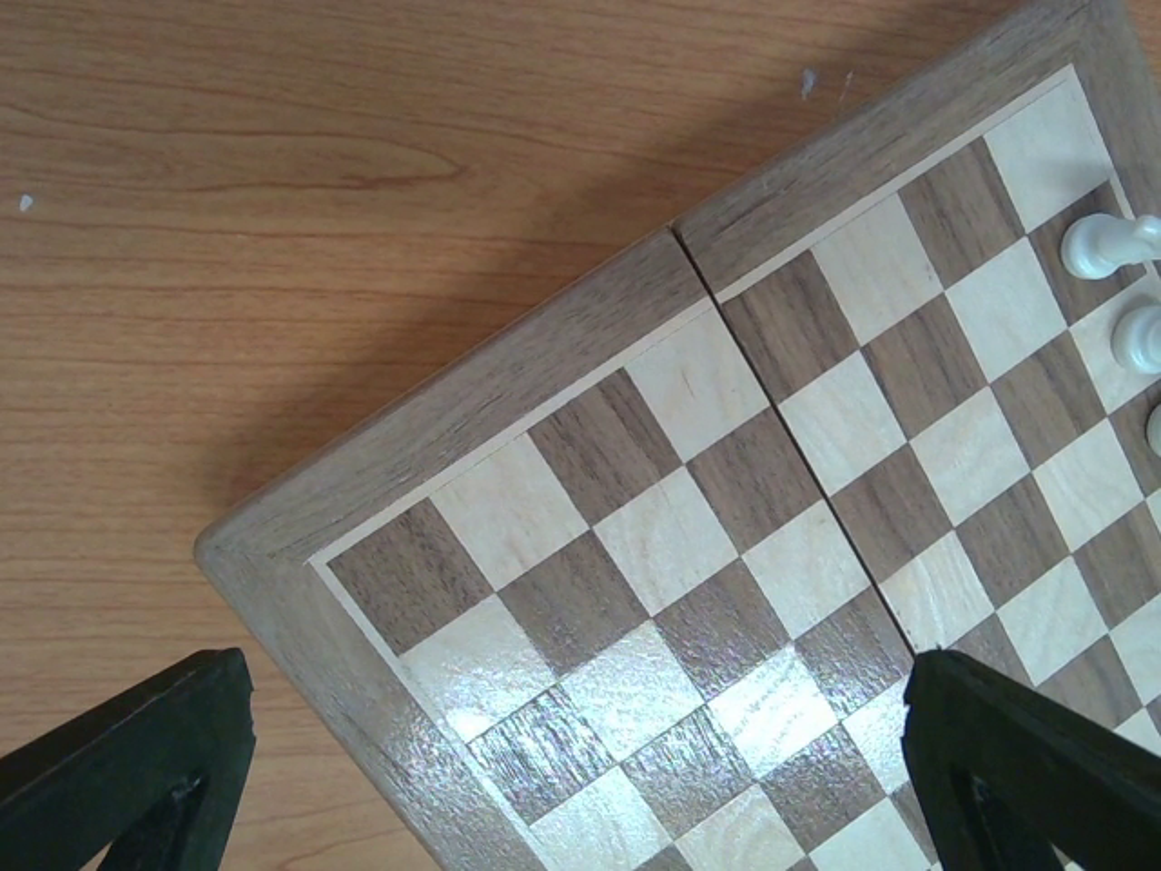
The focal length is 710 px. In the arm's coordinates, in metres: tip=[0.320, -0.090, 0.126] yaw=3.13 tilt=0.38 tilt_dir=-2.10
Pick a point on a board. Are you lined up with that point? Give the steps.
Board: at (606, 599)
Where the gripper would land: (512, 538)
Error right in the image ~ 0.024 m
Error up in the image ~ -0.018 m
Image right, in the arm's axes = (cos(yaw), sin(yaw)) = (cos(3.13), sin(3.13)) = (-1.000, 0.012)
Image up, in the arm's axes = (-sin(yaw), cos(yaw)) = (-0.012, -1.000)
Move = error right * image right + error up * image up = 0.024 * (-1.000, 0.012) + (-0.018) * (-0.012, -1.000) = (-0.024, 0.018) m
Goal = tip + move = (0.320, -0.090) + (-0.024, 0.018) = (0.296, -0.072) m
Length of the move = sqrt((-0.024)**2 + 0.018**2) = 0.030 m
Lined up (within 0.02 m)? 0.030 >= 0.02, so no
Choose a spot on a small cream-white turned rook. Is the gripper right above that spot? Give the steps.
Small cream-white turned rook: at (1102, 244)
Where the gripper would land: (512, 538)
Error right in the image ~ 0.163 m
Error up in the image ~ 0.076 m
Image right, in the arm's axes = (cos(yaw), sin(yaw)) = (cos(3.13), sin(3.13)) = (-1.000, 0.012)
Image up, in the arm's axes = (-sin(yaw), cos(yaw)) = (-0.012, -1.000)
Move = error right * image right + error up * image up = 0.163 * (-1.000, 0.012) + 0.076 * (-0.012, -1.000) = (-0.164, -0.074) m
Goal = tip + move = (0.320, -0.090) + (-0.164, -0.074) = (0.156, -0.164) m
Length of the move = sqrt((-0.164)**2 + (-0.074)**2) = 0.180 m
Lined up (within 0.02 m)? 0.180 >= 0.02, so no
